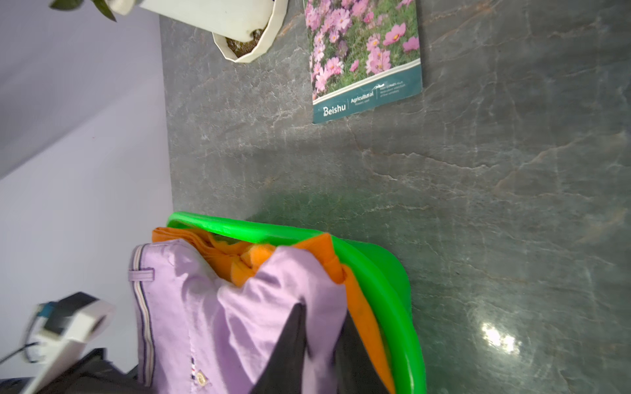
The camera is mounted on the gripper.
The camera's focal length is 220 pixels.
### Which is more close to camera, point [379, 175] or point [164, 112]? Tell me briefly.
Point [379, 175].

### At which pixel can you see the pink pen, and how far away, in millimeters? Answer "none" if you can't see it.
none

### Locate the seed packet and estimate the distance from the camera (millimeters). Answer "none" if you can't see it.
[365, 58], 193 millimetres

